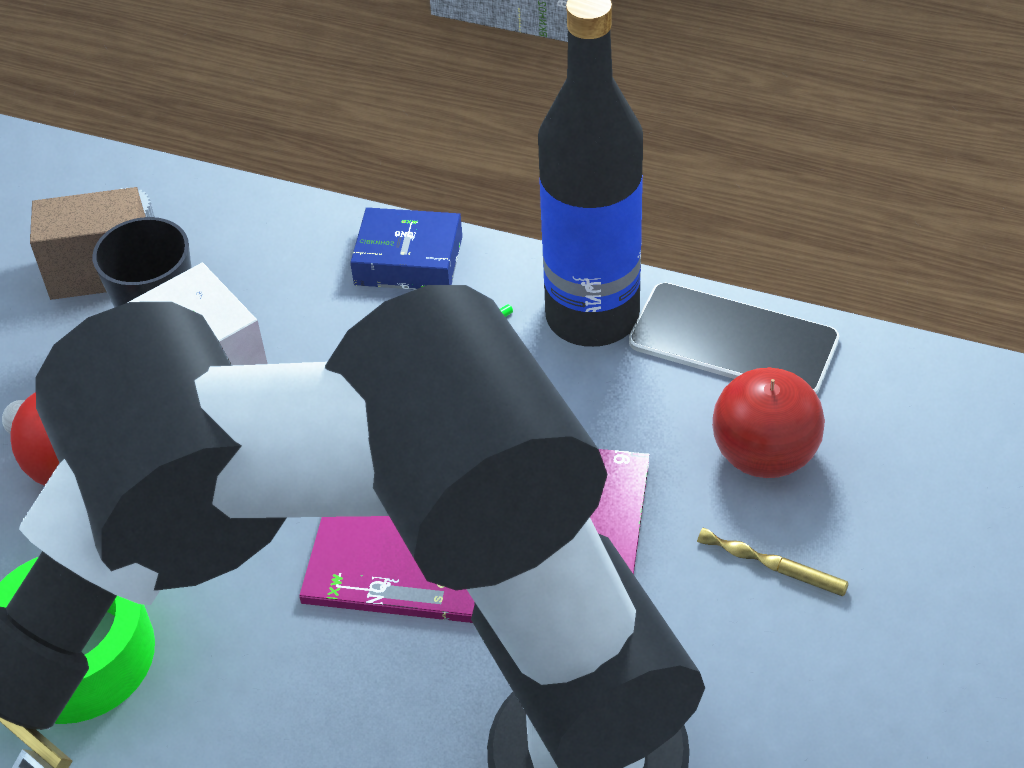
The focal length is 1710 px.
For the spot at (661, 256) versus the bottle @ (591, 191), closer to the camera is the bottle @ (591, 191).
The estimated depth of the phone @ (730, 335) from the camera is 1.34 m.
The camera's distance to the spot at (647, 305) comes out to 1.37 m.
